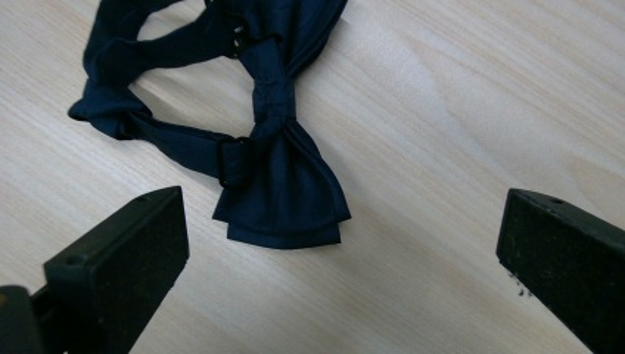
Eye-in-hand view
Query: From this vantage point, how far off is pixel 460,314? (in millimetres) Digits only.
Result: 143
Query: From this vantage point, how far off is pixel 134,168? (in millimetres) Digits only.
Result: 142
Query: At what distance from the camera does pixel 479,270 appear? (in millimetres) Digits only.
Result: 142
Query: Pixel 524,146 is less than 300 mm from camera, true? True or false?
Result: true
